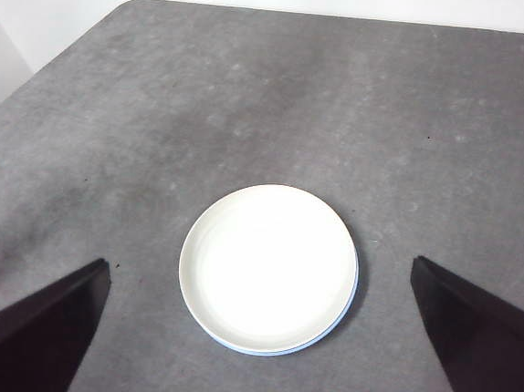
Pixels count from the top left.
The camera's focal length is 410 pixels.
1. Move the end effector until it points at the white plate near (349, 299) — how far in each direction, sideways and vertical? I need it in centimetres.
right 9.3 centimetres; down 21.1 centimetres
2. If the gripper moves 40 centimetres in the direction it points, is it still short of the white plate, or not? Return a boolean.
false
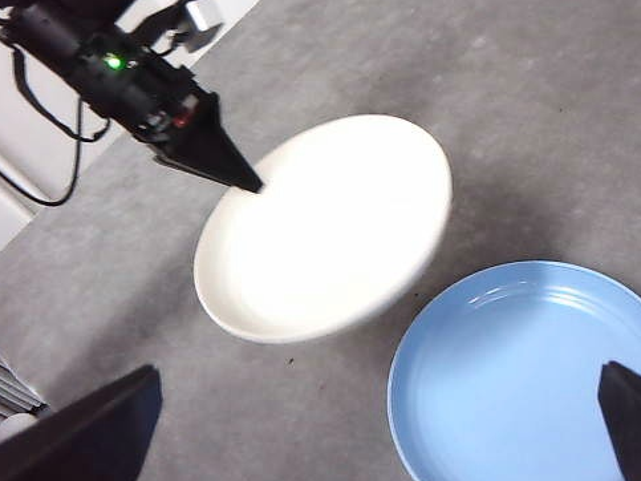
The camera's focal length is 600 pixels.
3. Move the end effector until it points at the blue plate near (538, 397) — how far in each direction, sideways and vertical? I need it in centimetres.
right 11.0 centimetres; down 18.2 centimetres
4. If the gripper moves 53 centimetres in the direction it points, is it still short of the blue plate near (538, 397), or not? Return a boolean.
false
